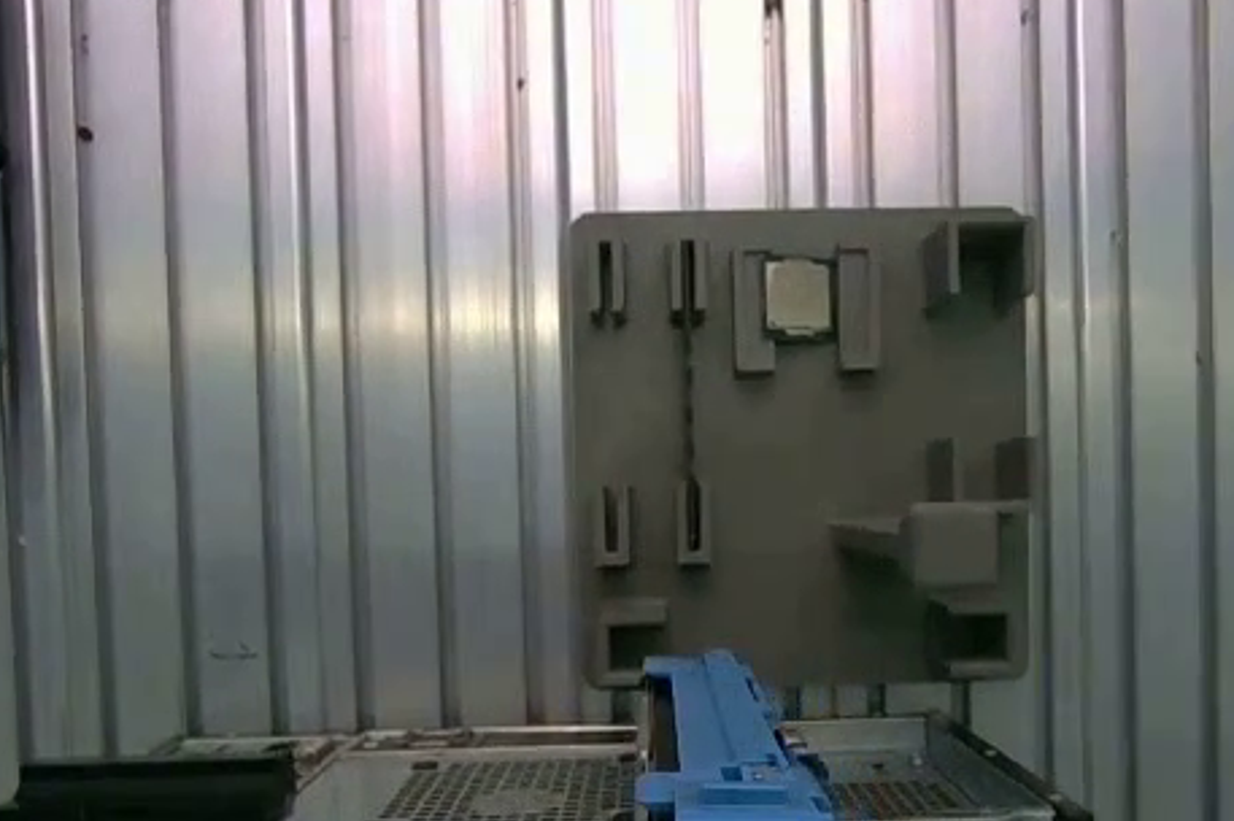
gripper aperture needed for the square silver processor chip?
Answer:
0.031 m
